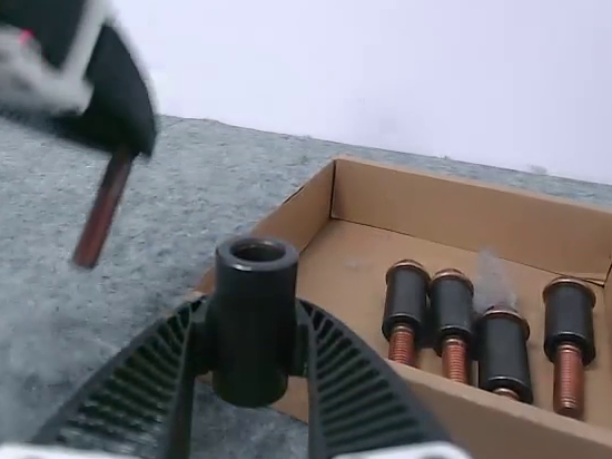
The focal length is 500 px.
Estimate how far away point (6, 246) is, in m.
0.287
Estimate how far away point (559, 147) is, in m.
0.384
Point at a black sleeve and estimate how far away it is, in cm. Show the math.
Position in the image: (253, 318)
Endpoints: (249, 407), (252, 237)
Span in the image = sqrt((252 - 249)^2 + (407 - 237)^2) = 170 px
Physical span: about 3.8 cm
Depth = focal length * physical span / span in the image = 500 * 3.8 / 170 = 11.2 cm
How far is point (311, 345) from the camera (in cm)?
10.3
